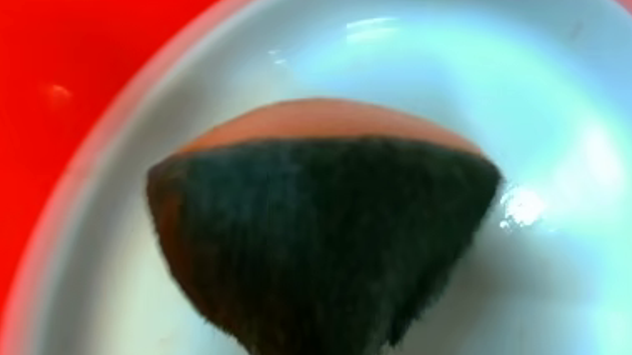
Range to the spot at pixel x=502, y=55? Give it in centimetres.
About 14.0cm
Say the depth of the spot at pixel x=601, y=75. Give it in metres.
About 0.150m
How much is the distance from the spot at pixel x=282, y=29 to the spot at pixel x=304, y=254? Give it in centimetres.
About 6.8cm
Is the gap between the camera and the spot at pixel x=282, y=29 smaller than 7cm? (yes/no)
No
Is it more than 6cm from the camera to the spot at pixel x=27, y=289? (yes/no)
Yes
